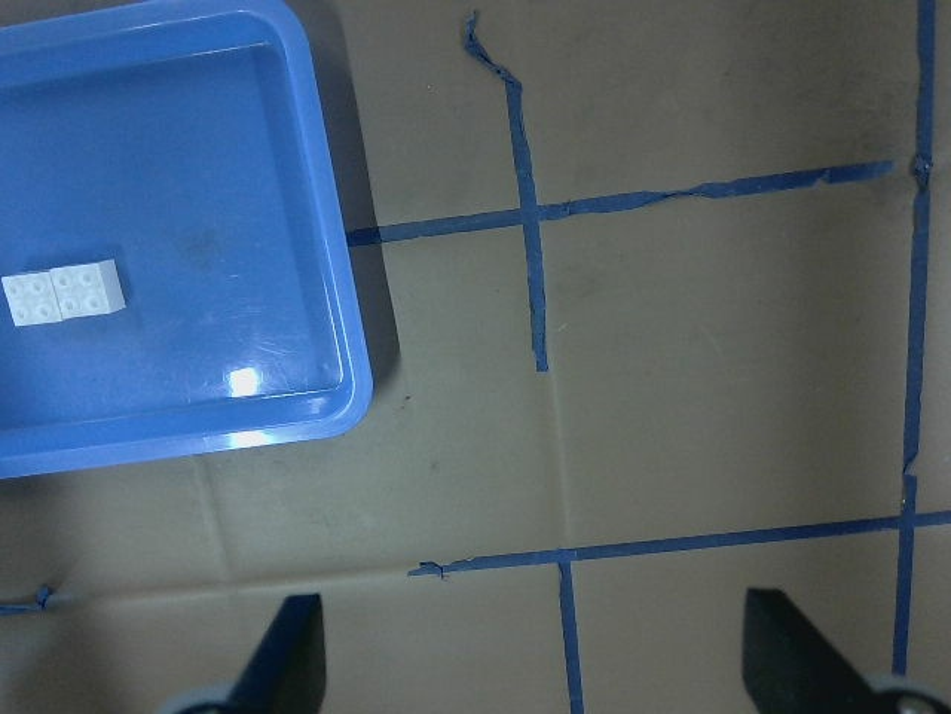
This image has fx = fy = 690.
### fingers -> the white block at <31, 298>: lateral, vertical, depth? Reply in plain English.
In the tool frame, the white block at <31, 298> is offset from the fingertips by 0.293 m left, 0.064 m up and 0.279 m forward.

